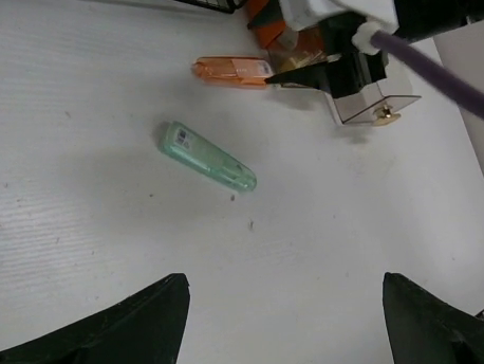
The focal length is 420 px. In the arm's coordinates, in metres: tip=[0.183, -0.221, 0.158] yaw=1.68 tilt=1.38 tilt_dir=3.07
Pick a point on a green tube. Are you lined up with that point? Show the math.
Green tube: at (210, 160)
Spot straight below the gripper: (125, 340)
Gap right in the picture ≈ 0.037 m
Gap up in the picture ≈ 0.140 m
Picture right, in the arm's axes = (cos(yaw), sin(yaw)) = (cos(1.68), sin(1.68)) = (-0.109, 0.994)
Picture up, in the arm's axes = (-sin(yaw), cos(yaw)) = (-0.994, -0.109)
Move = gap right * picture right + gap up * picture up = 0.037 * (-0.109, 0.994) + 0.140 * (-0.994, -0.109) = (-0.143, 0.022) m
New position = tip + move = (0.183, -0.221) + (-0.143, 0.022) = (0.040, -0.199) m
Length of the move = sqrt((-0.143)^2 + 0.022^2) = 0.145 m
Lined up (within 0.02 m)? 0.145 >= 0.02, so no
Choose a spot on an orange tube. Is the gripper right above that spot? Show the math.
Orange tube: at (231, 71)
Spot straight below the gripper: (125, 340)
Gap right in the picture ≈ 0.048 m
Gap up in the picture ≈ 0.238 m
Picture right, in the arm's axes = (cos(yaw), sin(yaw)) = (cos(1.68), sin(1.68)) = (-0.109, 0.994)
Picture up, in the arm's axes = (-sin(yaw), cos(yaw)) = (-0.994, -0.109)
Move = gap right * picture right + gap up * picture up = 0.048 * (-0.109, 0.994) + 0.238 * (-0.994, -0.109) = (-0.242, 0.022) m
New position = tip + move = (0.183, -0.221) + (-0.242, 0.022) = (-0.059, -0.199) m
Length of the move = sqrt((-0.242)^2 + 0.022^2) = 0.243 m
Lined up (within 0.02 m)? 0.243 >= 0.02, so no
